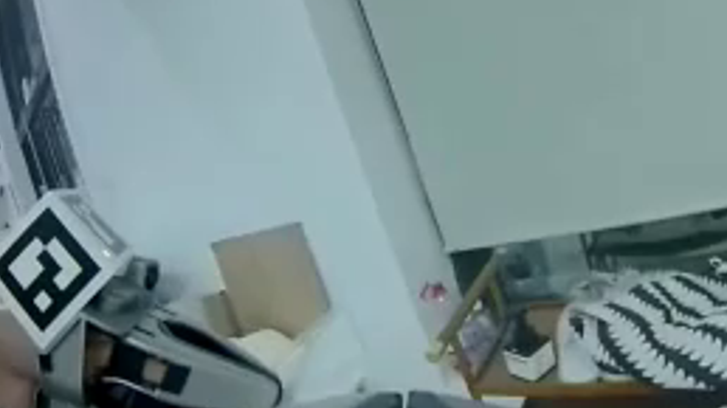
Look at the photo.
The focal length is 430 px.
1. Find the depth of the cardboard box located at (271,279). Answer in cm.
I'd say 155.8cm.
